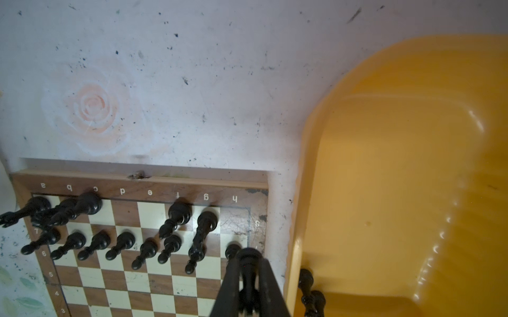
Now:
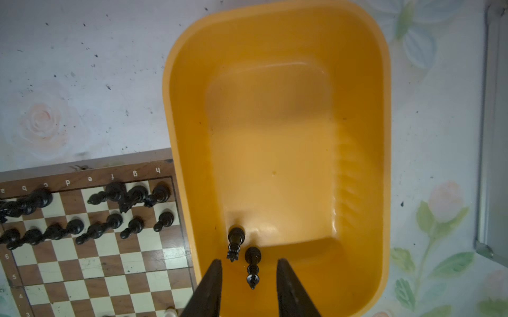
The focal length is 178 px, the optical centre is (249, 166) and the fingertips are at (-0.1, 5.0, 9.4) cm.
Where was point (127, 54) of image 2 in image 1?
[218, 41]
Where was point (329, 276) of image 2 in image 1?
out of view
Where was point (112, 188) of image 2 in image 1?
[180, 212]
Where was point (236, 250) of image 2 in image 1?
[311, 297]
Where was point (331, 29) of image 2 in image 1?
out of view
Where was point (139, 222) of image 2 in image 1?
[203, 251]
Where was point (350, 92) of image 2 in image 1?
out of view
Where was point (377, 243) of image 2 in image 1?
out of view
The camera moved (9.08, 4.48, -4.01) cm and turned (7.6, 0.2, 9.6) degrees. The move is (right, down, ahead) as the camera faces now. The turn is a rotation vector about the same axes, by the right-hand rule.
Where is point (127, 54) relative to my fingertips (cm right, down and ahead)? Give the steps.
Same point in image 1: (218, 41)
Lens distortion: small
Without the rotation = (218, 41) rotated by (-7.6, -0.2, -9.6) degrees = (203, 79)
Parallax in x = 203 - 127 = 76 px
Pixels from centre = 203 - 249 = -46 px
Depth = (focal length * move right - pixels from centre * move ahead) / parallax = (178 * 9.08 - (-46) * (-4.01)) / 76 = (1616.24 - 184.46) / 76 = 1431.78 / 76 = 18.8 cm
Right of the camera ~ -12.8 cm
Down from the camera ~ -11.1 cm
From the fingertips = (right, down, depth) - fingertips = (-12.8, -11.1, 18.8) - (-0.1, 5.0, 9.4) = (-12.7, -16.1, 9.4) cm
Is that point where the fingertips would close? no
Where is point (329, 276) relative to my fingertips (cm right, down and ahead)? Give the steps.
Same point in image 1: out of view, so can't triangulate
Depth ~ 19.3 cm
Right of the camera ~ 8.8 cm
Down from the camera ~ 11.1 cm
From the fingertips = (right, down, depth) - fingertips = (8.8, 11.1, 19.3) - (-0.1, 5.0, 9.4) = (8.9, 6.1, 9.9) cm
Is that point where the fingertips would close? no
